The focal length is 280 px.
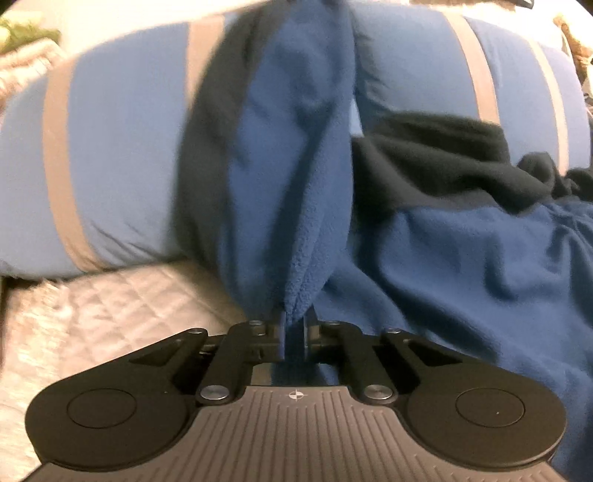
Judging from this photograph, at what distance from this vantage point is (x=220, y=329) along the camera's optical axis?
0.777 feet

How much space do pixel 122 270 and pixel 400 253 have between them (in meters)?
0.325

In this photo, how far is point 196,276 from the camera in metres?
0.299

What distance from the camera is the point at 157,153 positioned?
9.78 inches

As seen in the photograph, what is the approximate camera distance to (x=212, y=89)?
237 millimetres

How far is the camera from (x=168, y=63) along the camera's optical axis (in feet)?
0.747

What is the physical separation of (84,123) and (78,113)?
0.018 m

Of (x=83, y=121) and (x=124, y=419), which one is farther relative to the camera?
(x=83, y=121)

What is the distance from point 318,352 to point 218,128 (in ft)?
0.726

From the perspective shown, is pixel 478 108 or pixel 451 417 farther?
pixel 478 108

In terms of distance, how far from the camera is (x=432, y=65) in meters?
0.267

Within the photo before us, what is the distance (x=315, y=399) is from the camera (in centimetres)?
5.9

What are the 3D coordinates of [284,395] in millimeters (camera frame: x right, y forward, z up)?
(-3, 60, -35)

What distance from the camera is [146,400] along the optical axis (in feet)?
0.170

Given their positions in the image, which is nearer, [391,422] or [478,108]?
[391,422]

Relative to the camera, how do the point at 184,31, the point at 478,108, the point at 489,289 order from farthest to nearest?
the point at 478,108 → the point at 184,31 → the point at 489,289

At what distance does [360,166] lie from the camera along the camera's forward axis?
22.5cm

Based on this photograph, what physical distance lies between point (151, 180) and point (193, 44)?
16.3 cm

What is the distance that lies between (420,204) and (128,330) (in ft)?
0.971

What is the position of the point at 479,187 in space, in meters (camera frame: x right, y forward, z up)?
(0.166, 0.208, 0.057)

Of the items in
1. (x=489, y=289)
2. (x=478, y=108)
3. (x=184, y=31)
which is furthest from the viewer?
(x=478, y=108)

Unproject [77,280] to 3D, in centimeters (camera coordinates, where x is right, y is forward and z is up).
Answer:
(-30.8, 29.7, -4.4)

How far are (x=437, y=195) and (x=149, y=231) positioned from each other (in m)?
0.295
